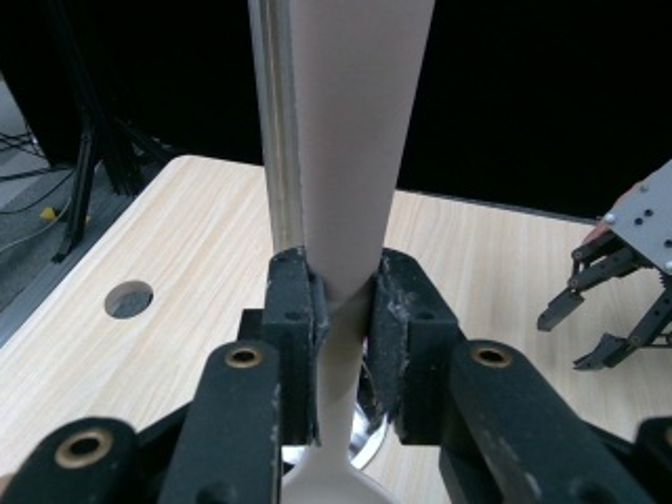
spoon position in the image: (351,158)
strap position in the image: Not in frame.
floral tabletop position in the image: Not visible.
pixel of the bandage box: Bandage box not visible.
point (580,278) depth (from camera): 37.9 cm.
